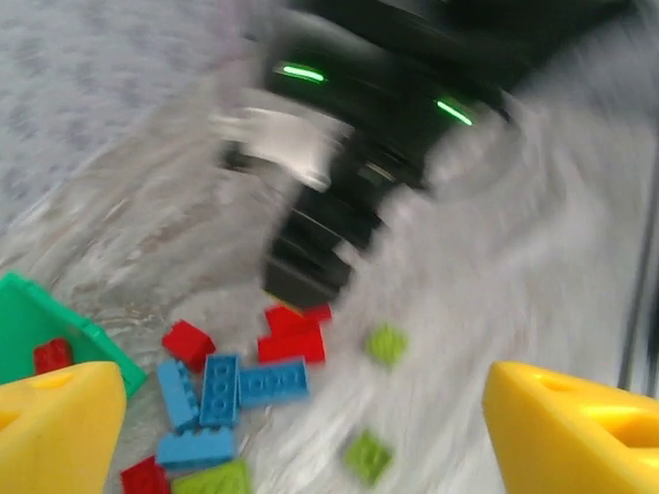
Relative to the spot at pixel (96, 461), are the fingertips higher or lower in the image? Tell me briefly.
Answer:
In the image, the fingertips appear higher than the spot at pixel (96, 461).
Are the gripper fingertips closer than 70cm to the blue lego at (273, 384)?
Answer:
yes
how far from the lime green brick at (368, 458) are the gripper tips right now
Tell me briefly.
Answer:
Approximately 32.5cm.
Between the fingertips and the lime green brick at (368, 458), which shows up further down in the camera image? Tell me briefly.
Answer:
The lime green brick at (368, 458) is further down in the camera image.
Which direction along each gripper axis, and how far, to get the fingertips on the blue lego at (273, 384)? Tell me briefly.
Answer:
You'd move 2.5cm to the left, 24.6cm down and 24.1cm forward.
